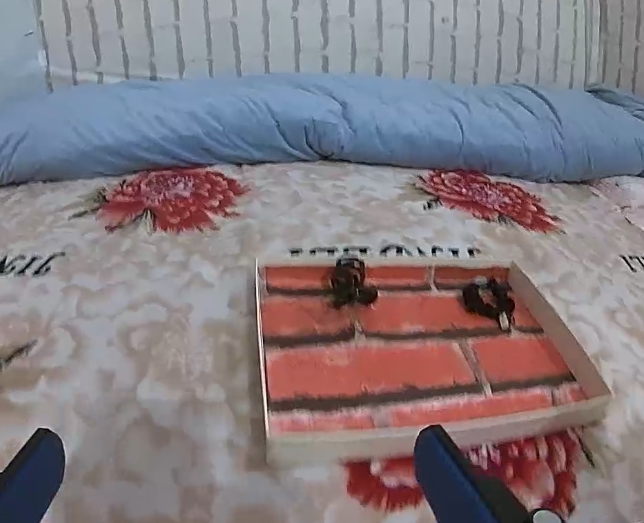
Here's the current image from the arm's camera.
I'm trying to figure out if the spot at x=559, y=337 or the spot at x=497, y=23 is closer to the camera. Which? Reply in plain English.
=> It's the spot at x=559, y=337.
I need the actual distance from the spot at x=559, y=337 to the spot at x=497, y=23, not the on-screen one. Roughly is fine. Reply in plain English.
=> Straight line: 114 centimetres.
From the camera's point of view, which is nearer: the spot at x=440, y=481 or the spot at x=54, y=378? Reply in plain English.
=> The spot at x=440, y=481 is closest.
Camera-to-spot at x=184, y=481 range? Roughly is fine. Reply in plain English.
=> Approximately 26 centimetres.
Is the spot at x=209, y=156 more distant from the camera than 100 centimetres?
=> no
How far is the spot at x=209, y=156 away from the spot at x=440, y=481? Roughly is fine. Reply in plain English.
=> About 79 centimetres, straight-line.
The spot at x=554, y=424 closer than 43 centimetres to the lens?
=> yes
Checking: how far is the spot at x=554, y=424 from the spot at x=54, y=378? Roughly is fine. Reply in plain English.
=> About 46 centimetres.
